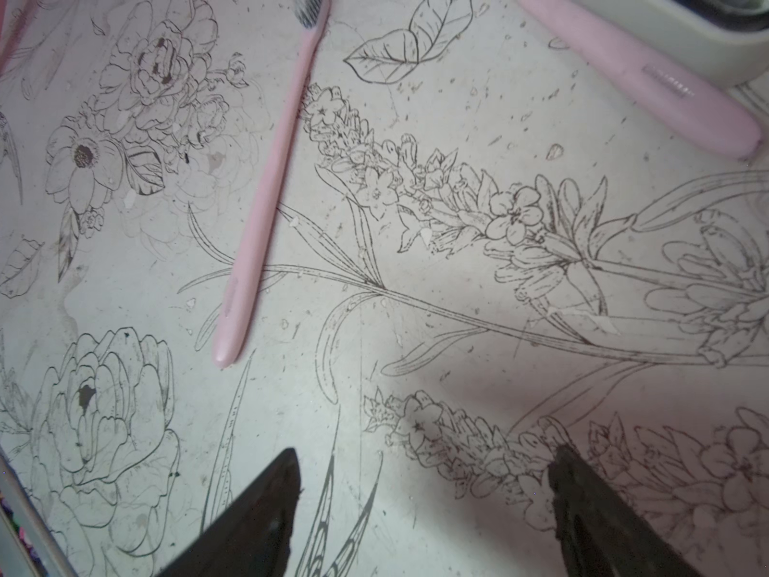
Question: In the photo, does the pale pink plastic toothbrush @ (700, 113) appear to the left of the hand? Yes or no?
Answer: no

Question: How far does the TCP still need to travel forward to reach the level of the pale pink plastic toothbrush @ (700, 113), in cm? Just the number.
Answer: 6.0

